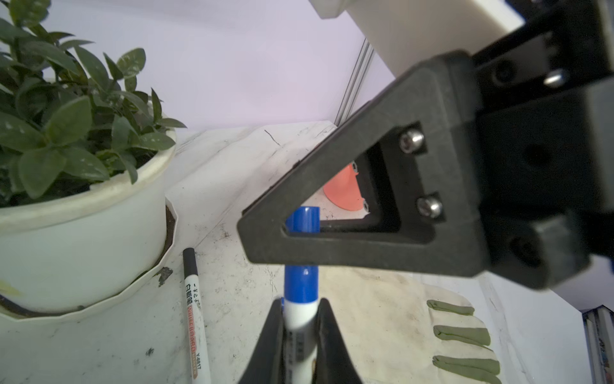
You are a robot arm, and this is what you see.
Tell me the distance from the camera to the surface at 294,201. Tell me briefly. Approximately 73 millimetres.
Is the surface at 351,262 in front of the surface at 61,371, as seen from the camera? Yes.
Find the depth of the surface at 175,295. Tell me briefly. The camera is 233 millimetres from the surface at 175,295.
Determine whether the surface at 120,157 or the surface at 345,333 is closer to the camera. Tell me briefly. Looks like the surface at 120,157.
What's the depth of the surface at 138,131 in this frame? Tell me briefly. It's 160 millimetres away.
